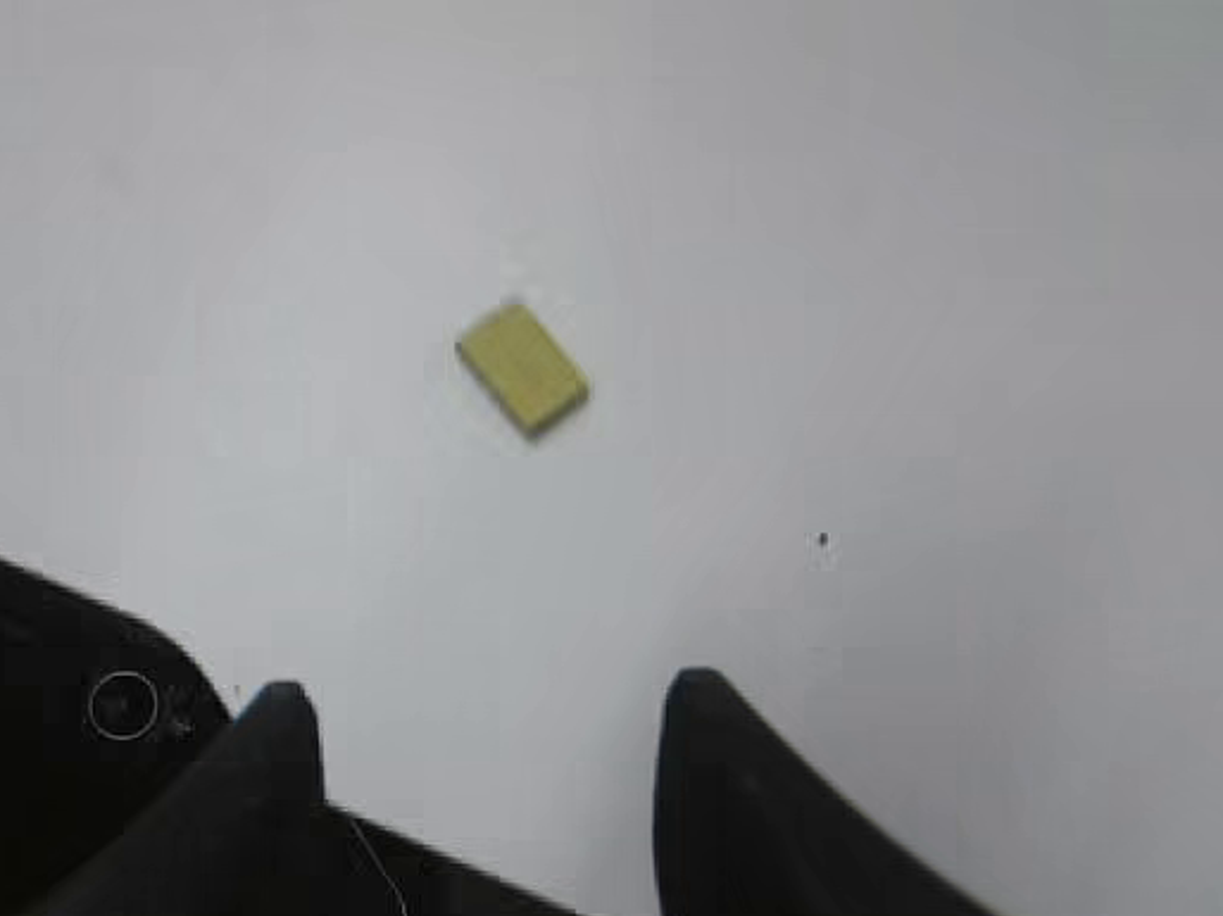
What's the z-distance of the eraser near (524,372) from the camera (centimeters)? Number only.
30.0
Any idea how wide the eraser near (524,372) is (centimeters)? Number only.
2.2
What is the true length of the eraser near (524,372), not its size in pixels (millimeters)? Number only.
34
